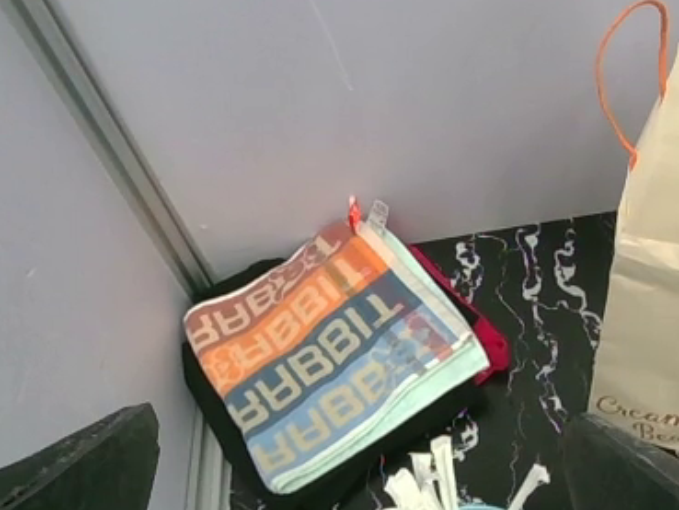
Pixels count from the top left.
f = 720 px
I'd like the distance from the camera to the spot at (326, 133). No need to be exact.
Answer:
Roughly 0.74m.
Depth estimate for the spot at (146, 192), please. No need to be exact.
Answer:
Around 0.77m.
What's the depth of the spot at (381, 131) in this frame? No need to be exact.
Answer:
About 0.74m from the camera.
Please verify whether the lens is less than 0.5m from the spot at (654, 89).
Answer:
Nope.
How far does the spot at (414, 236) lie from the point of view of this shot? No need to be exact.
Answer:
0.86m.
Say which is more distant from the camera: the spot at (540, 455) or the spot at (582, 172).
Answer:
The spot at (582, 172) sits farther back.
